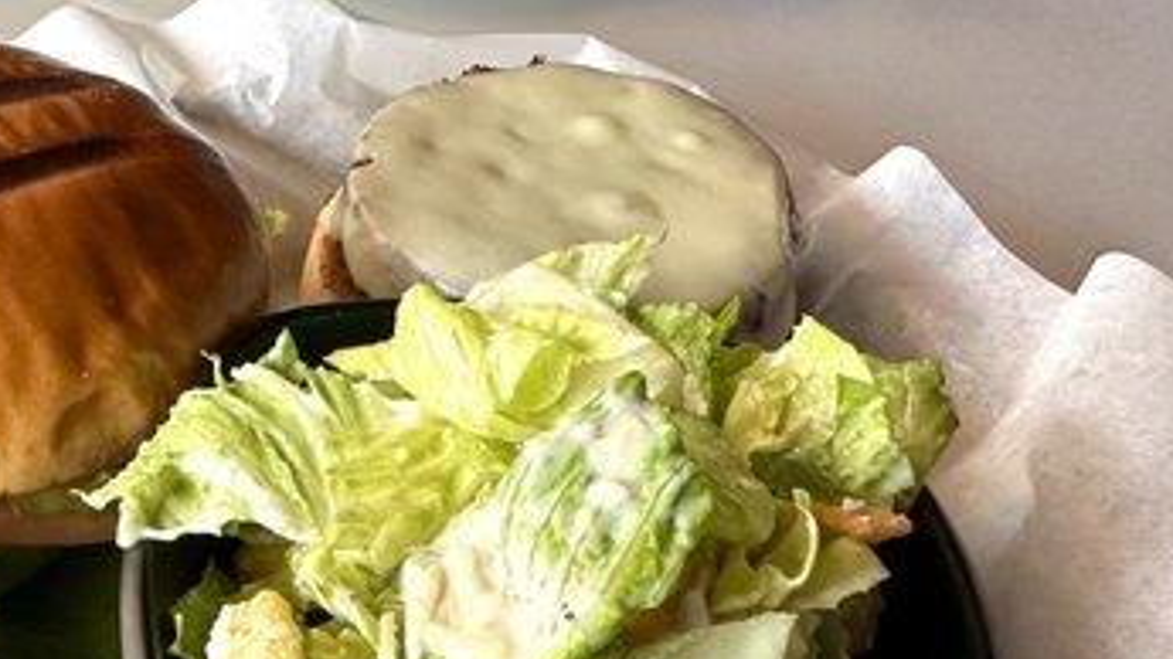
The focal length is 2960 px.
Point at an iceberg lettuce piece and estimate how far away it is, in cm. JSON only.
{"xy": [304, 477], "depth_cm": 48.8}
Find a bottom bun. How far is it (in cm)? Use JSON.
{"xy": [5, 521], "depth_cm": 52.7}
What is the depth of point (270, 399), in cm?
49.8
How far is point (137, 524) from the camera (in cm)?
49.4
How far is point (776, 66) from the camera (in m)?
0.76
